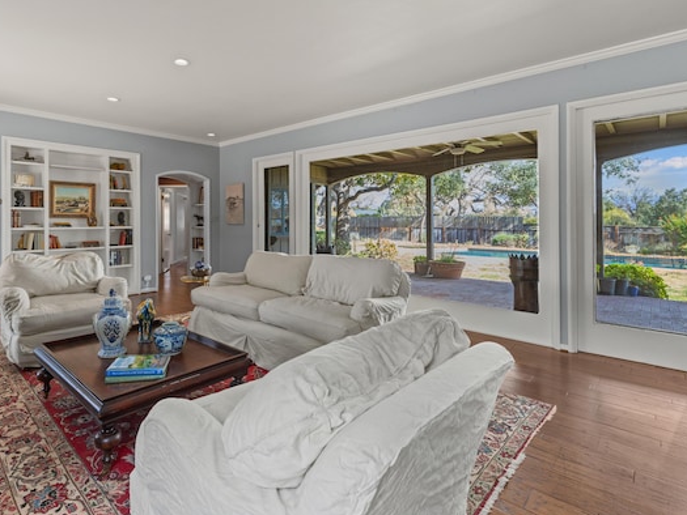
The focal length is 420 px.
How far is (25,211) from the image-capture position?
5.46m

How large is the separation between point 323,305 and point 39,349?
1.94 meters

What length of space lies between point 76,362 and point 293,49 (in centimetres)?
289

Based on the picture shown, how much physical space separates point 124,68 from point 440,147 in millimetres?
3360

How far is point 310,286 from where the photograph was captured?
3818mm

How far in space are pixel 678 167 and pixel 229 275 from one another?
4.03m

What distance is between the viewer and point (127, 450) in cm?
205

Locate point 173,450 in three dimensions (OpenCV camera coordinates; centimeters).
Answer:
(-48, 54, 116)

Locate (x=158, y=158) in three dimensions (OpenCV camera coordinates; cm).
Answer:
(-304, -163, 670)

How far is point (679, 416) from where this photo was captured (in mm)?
2675

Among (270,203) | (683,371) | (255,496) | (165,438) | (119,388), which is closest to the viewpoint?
(255,496)

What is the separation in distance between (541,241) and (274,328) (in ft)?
8.72

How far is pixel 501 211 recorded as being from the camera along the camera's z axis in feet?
14.6

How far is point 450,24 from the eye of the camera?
3148 mm

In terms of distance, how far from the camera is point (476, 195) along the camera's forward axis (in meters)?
4.64

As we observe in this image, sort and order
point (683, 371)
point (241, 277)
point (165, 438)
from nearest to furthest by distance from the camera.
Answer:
point (165, 438) < point (683, 371) < point (241, 277)

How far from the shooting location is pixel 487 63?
3.94m

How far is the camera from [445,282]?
4901 mm

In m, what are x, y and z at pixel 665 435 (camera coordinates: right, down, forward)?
(1.75, 0.98, 2.42)

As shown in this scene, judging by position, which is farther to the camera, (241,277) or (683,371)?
(241,277)

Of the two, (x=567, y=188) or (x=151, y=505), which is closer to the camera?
(x=151, y=505)

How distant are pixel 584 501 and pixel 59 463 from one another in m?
2.37

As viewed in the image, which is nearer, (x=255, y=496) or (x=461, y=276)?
(x=255, y=496)
